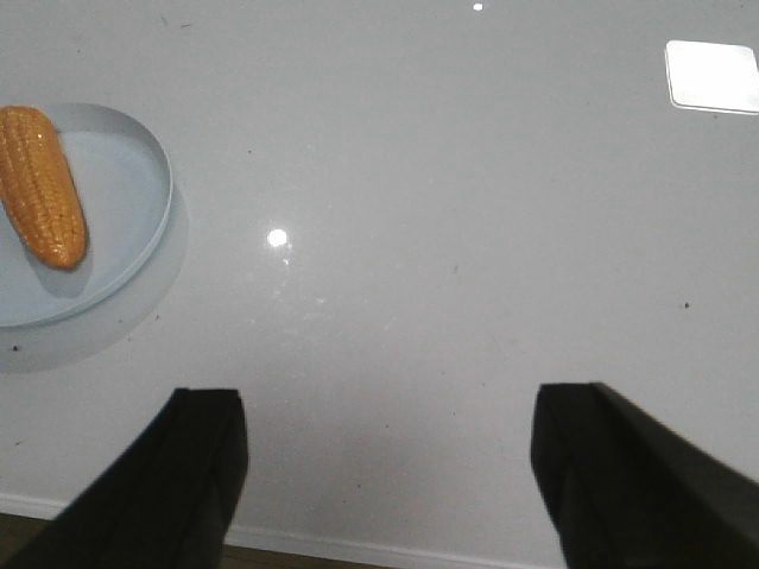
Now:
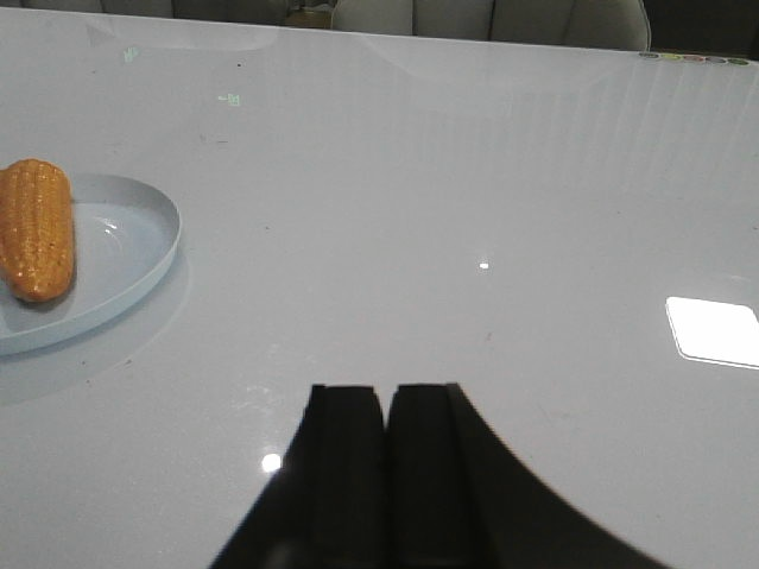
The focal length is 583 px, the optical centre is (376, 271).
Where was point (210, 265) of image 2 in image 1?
[205, 203]
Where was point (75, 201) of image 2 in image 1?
[60, 133]
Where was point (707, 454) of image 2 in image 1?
[619, 365]
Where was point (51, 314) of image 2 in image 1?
[78, 273]
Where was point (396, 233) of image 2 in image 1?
[372, 146]
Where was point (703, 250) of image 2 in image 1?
[660, 143]
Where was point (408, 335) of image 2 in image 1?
[386, 270]
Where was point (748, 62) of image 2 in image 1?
out of view
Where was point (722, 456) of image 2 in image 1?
[631, 367]
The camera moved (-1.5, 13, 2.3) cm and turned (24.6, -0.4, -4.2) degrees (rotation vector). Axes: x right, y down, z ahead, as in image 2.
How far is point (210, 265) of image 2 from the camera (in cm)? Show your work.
Same point in image 1: (205, 203)
Lens distortion: small
Corrected for the turn = (205, 203) rotated by (-24.6, 0.4, 4.2) degrees = (199, 446)
Parallax in y = 446 - 265 = 181 px
Pixels from centre = 446 - 271 = 175 px
Depth = (focal length · move down - pixels from centre · move ahead) / parallax = (583 · 13 - 175 · 2.3) / 181 = (7579 - 402.5) / 181 = 7176.5 / 181 = 39.6 cm
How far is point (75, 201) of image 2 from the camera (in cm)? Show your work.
Same point in image 1: (60, 133)
Lens distortion: small
Corrected for the turn = (60, 133) rotated by (-24.6, 0.4, 4.2) degrees = (72, 365)
Parallax in y = 365 - 201 = 164 px
Pixels from centre = 365 - 271 = 94 px
Depth = (focal length · move down - pixels from centre · move ahead) / parallax = (583 · 13 - 94 · 2.3) / 164 = (7579 - 216.2) / 164 = 7362.8 / 164 = 44.9 cm
